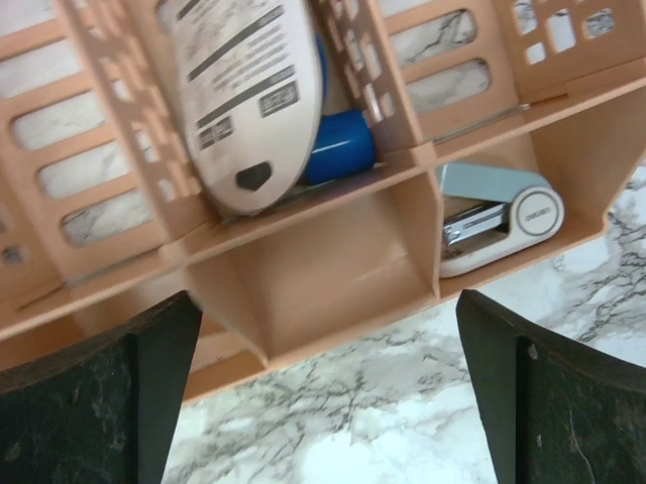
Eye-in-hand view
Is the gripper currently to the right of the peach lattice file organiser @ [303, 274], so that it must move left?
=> Yep.
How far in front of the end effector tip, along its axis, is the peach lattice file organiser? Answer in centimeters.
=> 3.4
